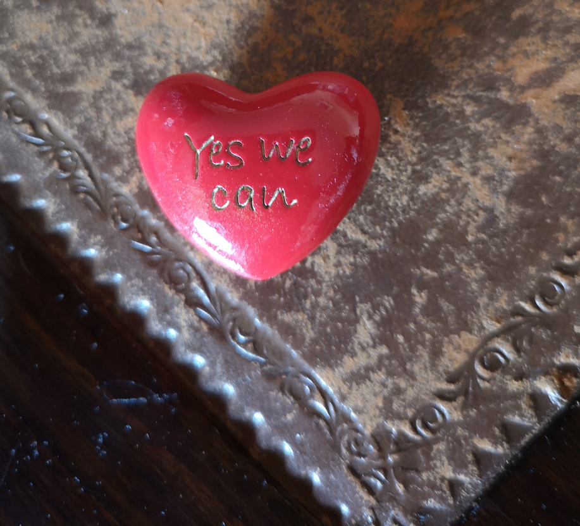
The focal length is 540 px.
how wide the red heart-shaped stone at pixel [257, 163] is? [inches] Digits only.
1.2
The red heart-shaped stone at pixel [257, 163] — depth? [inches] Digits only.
2.7
